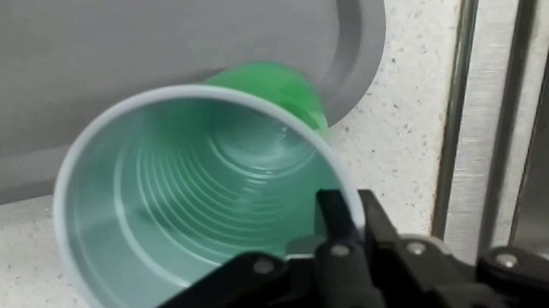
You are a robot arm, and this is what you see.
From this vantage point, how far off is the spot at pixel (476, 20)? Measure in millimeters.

Roughly 280 mm from the viewpoint.

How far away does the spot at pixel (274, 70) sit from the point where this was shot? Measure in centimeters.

I'd say 26.2 cm.

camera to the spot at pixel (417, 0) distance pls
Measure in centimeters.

It's about 27.8 cm away.

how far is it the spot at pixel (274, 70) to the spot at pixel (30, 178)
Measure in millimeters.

Best guess: 147 mm.

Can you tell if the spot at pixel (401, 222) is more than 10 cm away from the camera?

Yes

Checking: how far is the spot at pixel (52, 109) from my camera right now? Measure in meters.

I'd say 0.291 m.

